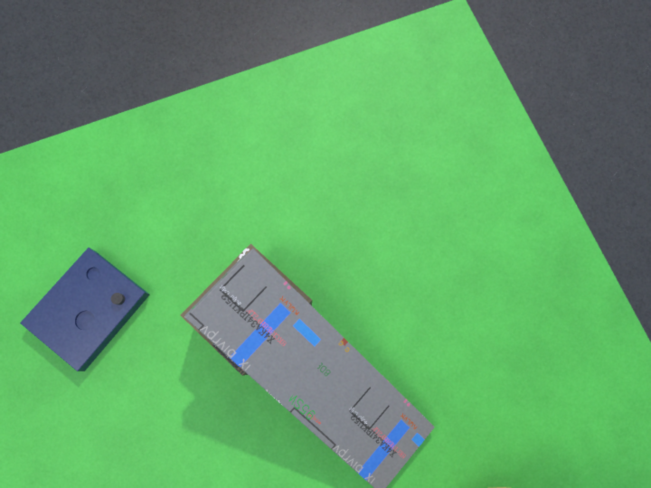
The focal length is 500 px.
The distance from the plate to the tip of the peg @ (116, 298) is 7 mm.
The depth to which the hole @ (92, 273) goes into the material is 3 mm.
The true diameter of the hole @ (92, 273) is 12 mm.
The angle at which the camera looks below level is 76°.
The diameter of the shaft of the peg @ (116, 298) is 10 mm.
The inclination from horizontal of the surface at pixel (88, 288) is 0°.
